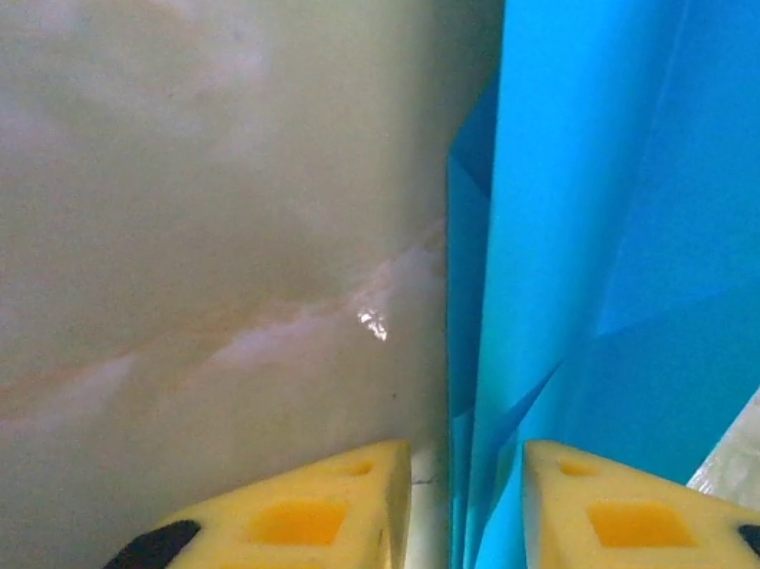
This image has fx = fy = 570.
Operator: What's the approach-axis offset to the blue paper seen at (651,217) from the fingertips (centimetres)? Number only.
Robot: 3.3
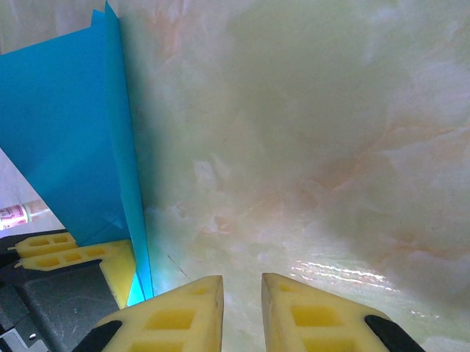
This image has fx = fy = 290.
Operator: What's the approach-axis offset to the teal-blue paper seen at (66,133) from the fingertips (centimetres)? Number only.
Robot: 8.8
